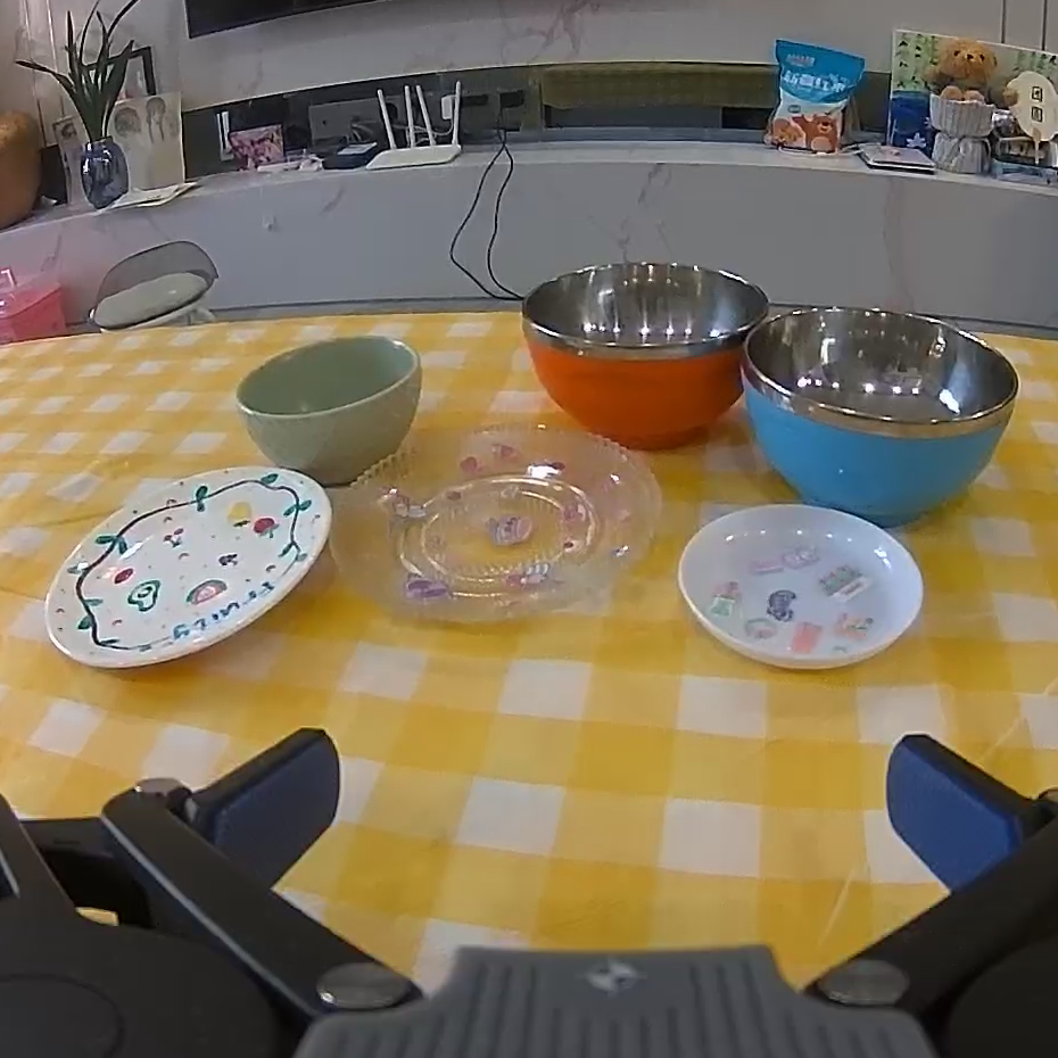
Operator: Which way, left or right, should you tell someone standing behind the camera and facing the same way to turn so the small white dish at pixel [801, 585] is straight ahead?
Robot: right
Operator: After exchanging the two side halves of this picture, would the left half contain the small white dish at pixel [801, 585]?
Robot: yes
